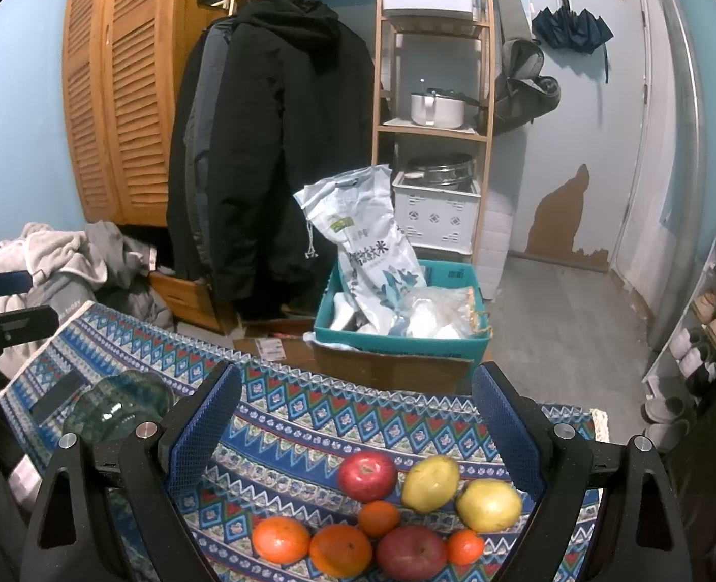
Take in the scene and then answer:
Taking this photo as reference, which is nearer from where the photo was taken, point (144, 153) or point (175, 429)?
point (175, 429)

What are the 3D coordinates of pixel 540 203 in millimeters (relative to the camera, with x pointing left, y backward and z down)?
(-940, -1375, -446)

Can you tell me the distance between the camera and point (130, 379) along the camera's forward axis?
421mm

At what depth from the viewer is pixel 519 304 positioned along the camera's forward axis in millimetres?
1230

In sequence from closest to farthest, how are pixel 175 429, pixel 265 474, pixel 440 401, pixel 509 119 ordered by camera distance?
pixel 175 429 → pixel 265 474 → pixel 440 401 → pixel 509 119

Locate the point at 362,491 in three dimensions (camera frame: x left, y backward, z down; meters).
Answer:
(-0.005, -0.303, 0.228)

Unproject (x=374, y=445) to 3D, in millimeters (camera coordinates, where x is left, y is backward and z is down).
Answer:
(-23, -394, 212)

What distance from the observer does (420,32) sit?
0.698 metres

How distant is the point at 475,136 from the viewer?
0.661 metres

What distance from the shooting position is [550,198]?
4.405 feet

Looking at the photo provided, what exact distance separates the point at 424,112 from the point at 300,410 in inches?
28.43

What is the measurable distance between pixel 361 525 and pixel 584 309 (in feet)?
4.543

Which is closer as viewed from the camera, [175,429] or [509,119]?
[175,429]

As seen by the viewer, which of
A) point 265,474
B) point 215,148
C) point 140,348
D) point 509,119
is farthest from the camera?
point 509,119

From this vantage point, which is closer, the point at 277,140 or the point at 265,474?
the point at 265,474

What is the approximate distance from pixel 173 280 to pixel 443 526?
3.551 feet

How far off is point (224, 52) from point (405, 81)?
1.907 ft

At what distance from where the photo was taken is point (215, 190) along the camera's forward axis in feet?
1.963

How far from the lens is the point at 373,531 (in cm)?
27.2

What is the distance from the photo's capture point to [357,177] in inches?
24.87

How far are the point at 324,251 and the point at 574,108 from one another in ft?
4.602

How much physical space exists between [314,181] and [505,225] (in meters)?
0.749

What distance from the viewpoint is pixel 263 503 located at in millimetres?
316
